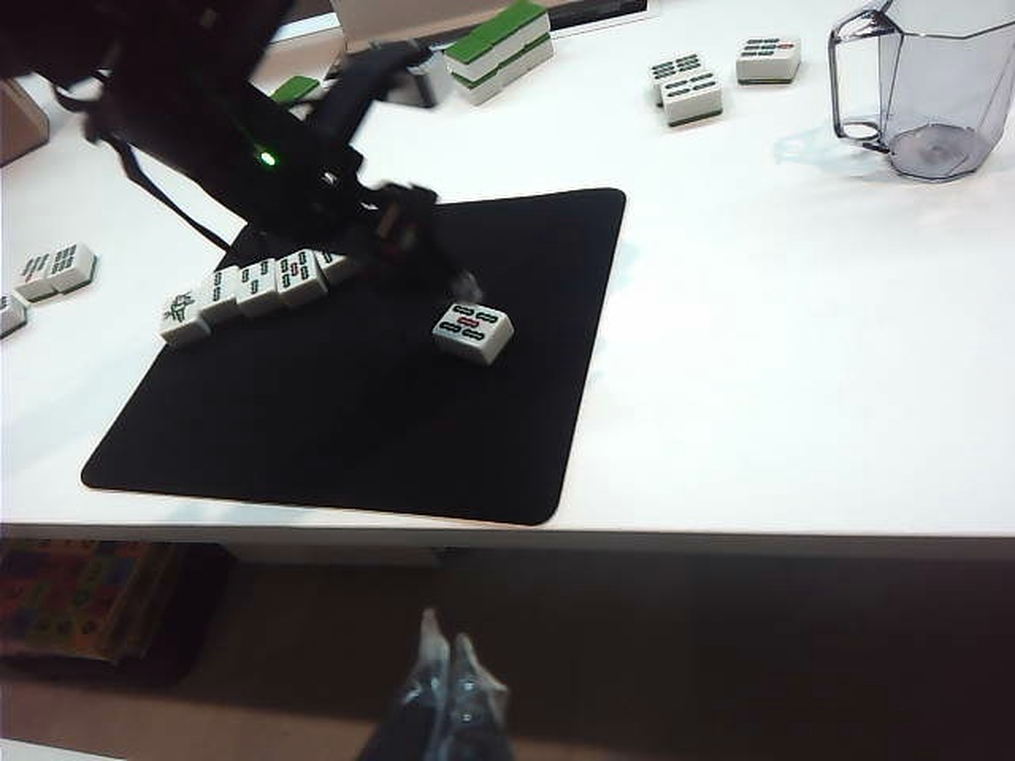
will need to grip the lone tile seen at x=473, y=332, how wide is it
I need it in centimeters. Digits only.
5.0
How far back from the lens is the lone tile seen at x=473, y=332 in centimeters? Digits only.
47.3
